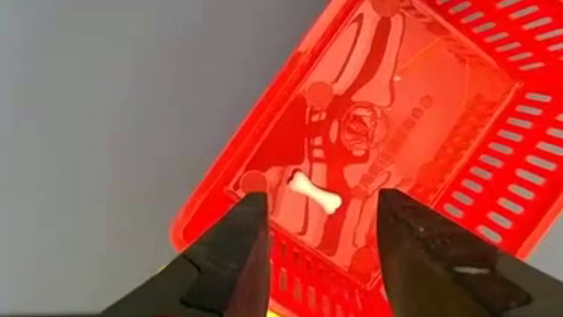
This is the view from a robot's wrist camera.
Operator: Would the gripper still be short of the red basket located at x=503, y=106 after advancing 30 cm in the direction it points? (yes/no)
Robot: no
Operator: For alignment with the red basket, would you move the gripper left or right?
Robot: right
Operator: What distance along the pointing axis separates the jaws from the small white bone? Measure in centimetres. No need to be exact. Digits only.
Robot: 10
